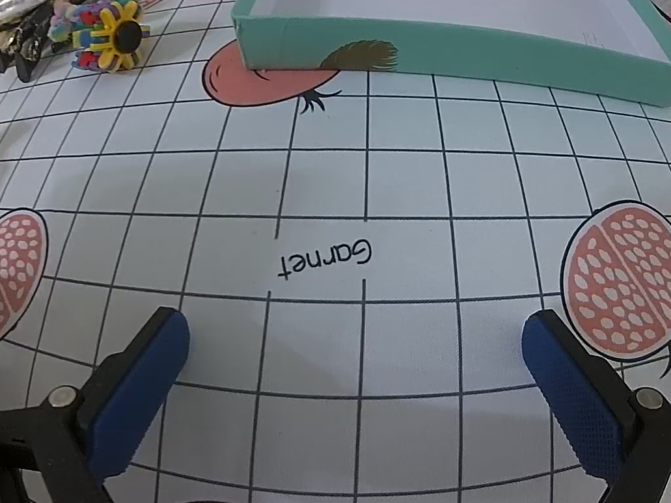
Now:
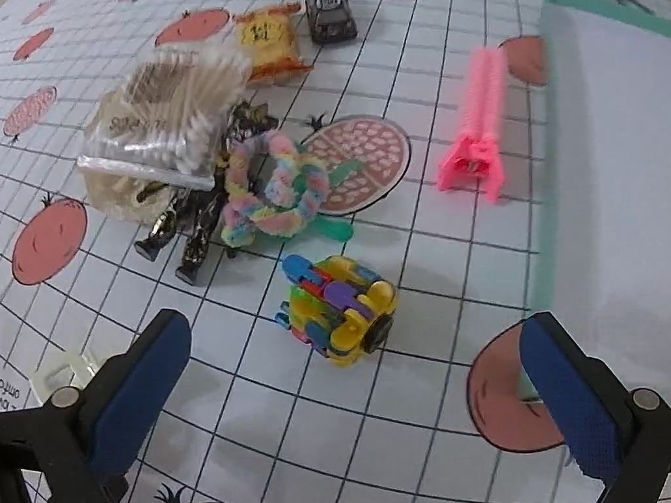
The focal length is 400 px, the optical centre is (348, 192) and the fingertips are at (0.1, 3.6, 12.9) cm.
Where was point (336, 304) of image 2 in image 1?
[96, 11]
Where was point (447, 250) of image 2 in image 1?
[202, 10]
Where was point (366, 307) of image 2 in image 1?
[116, 8]
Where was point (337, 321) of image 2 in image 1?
[97, 26]
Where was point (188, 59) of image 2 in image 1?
out of view
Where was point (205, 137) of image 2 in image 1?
out of view
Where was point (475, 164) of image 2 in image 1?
out of view
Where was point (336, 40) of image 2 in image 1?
out of view
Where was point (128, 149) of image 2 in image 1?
out of view
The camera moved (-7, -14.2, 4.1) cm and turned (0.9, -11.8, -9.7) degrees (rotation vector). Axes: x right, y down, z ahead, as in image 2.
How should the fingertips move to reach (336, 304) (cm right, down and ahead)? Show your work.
In image 1: (96, 11)
Lens distortion: too large to triangulate
Depth ≈ 13.9 cm
Right of the camera = (x - centre x) · depth / focal length = (336 - 348) · 13.9 / 400 = -0.4 cm
Down from the camera = (y - centre y) · depth / focal length = (304 - 192) · 13.9 / 400 = 3.9 cm
Offset = (right, down, depth) - fingertips = (-0.4, 3.9, 13.9) - (0.1, 3.6, 12.9) = (-0.5, 0.3, 1.0) cm
If I closed now, would that point be between the fingertips? maybe
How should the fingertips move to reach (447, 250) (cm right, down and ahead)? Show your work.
In image 1: (202, 10)
Lens distortion: too large to triangulate
Depth ≈ 18.6 cm
Right of the camera = (x - centre x) · depth / focal length = (447 - 348) · 18.6 / 400 = 4.6 cm
Down from the camera = (y - centre y) · depth / focal length = (250 - 192) · 18.6 / 400 = 2.7 cm
Offset = (right, down, depth) - fingertips = (4.6, 2.7, 18.6) - (0.1, 3.6, 12.9) = (4.5, -0.9, 5.7) cm
If I closed now, would that point be between the fingertips? no
